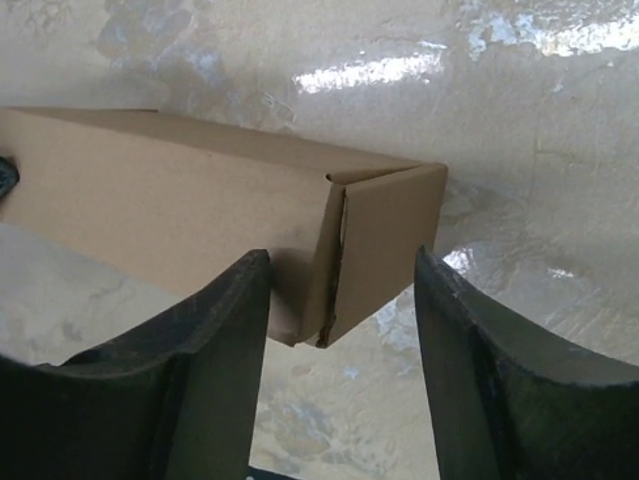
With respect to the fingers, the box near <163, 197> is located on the left.
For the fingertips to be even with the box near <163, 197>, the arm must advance 0.030 m.
